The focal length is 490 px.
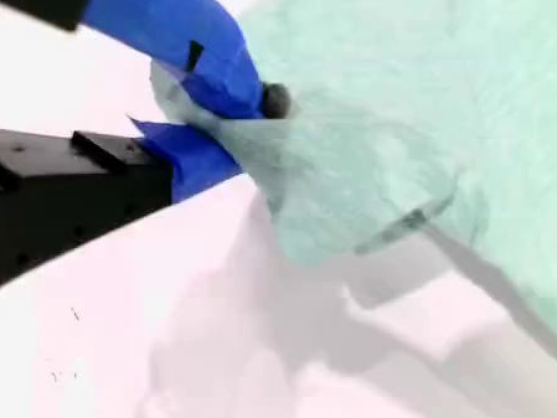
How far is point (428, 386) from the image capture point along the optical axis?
108mm

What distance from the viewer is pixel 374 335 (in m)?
0.116

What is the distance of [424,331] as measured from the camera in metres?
0.108

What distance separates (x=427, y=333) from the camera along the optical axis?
0.353 ft

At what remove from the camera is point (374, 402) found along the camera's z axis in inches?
4.60

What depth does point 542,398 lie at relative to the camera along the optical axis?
0.094m

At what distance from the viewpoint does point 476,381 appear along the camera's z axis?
101 mm

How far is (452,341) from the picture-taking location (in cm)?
10.4

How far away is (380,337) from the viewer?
0.376 feet
